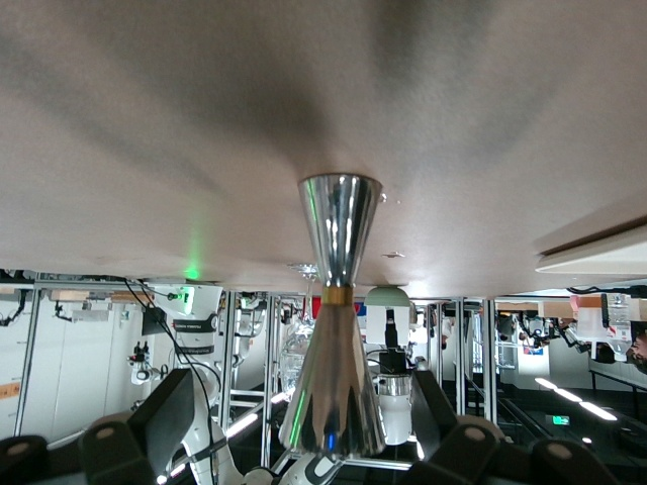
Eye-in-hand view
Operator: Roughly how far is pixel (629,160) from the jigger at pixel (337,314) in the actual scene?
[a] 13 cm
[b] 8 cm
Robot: a
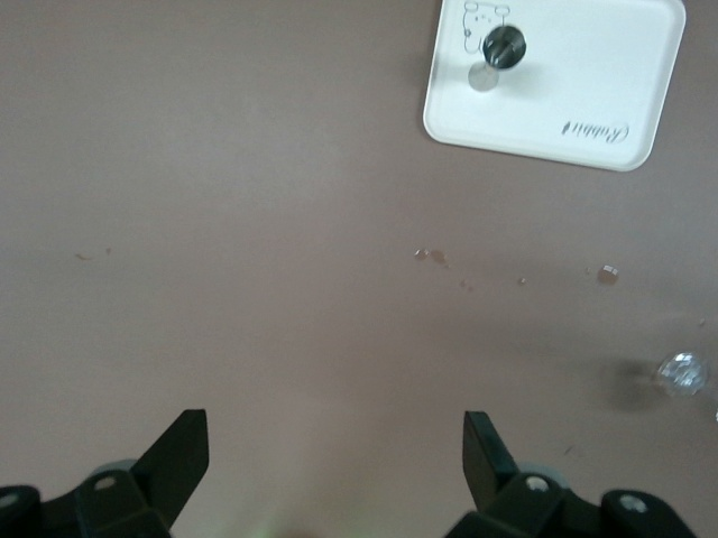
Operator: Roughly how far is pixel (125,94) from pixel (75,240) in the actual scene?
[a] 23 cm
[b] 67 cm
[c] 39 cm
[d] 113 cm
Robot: a
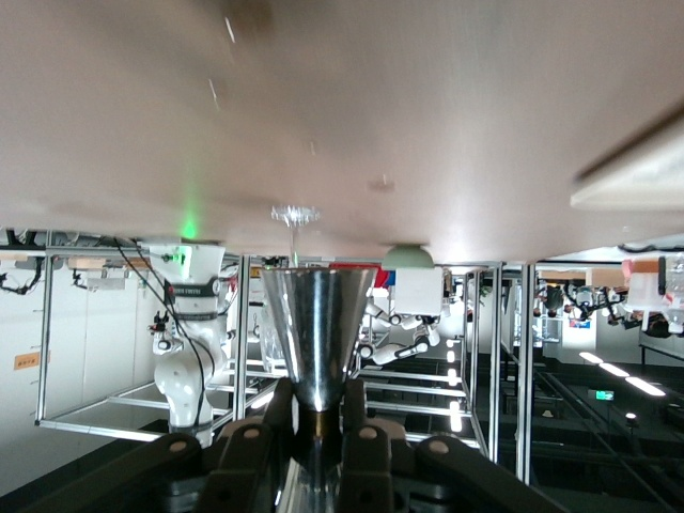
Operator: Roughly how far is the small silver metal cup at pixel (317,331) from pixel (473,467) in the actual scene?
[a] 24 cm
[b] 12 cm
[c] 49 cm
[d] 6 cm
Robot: d
